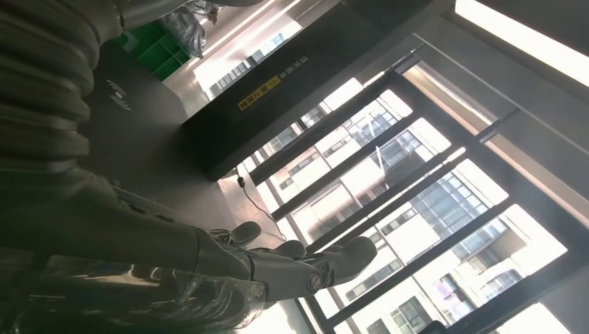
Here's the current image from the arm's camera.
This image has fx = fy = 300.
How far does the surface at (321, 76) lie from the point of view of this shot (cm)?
51.1 cm
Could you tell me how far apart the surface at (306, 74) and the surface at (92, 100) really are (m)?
0.324 m
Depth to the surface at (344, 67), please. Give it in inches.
19.7 in
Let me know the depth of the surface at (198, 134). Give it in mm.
546 mm
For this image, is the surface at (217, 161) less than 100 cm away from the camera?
yes
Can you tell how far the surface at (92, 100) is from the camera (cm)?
34.1 cm
